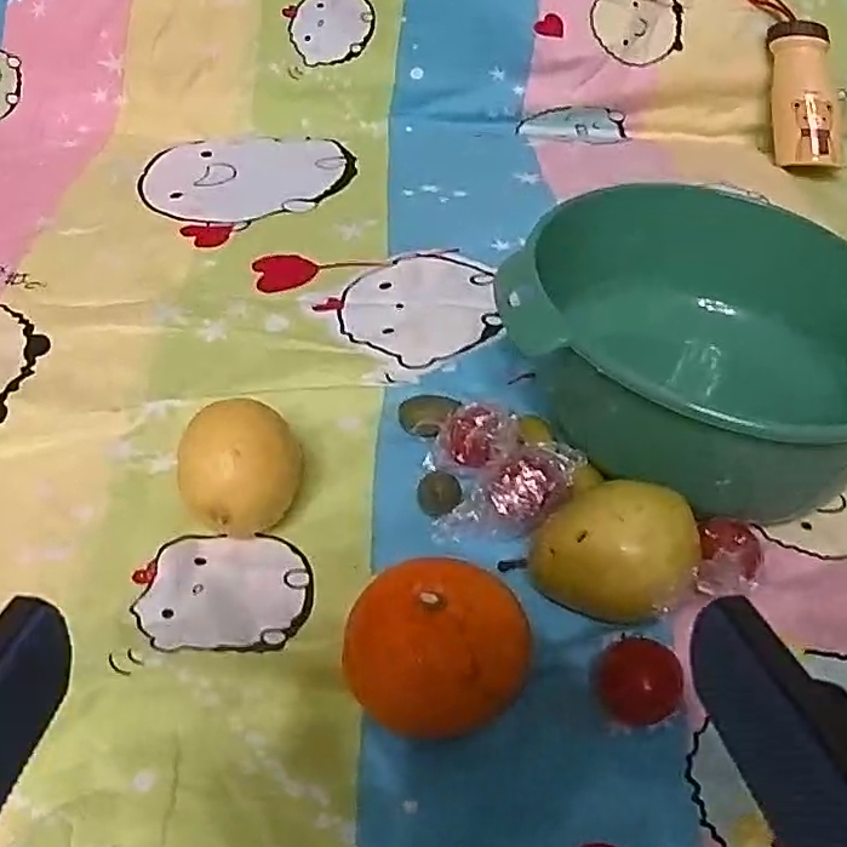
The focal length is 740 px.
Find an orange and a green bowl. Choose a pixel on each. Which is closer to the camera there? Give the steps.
Orange: at (436, 635), depth ≈ 22.3 cm
Green bowl: at (713, 345), depth ≈ 40.1 cm
Compare the depths: 22.3 < 40.1
Closer to the camera: orange
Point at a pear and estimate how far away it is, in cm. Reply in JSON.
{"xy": [618, 553], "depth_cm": 25.2}
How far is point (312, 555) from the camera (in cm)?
30.2
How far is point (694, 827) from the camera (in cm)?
20.8
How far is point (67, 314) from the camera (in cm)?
41.5
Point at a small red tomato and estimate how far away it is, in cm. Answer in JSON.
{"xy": [639, 679], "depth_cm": 23.2}
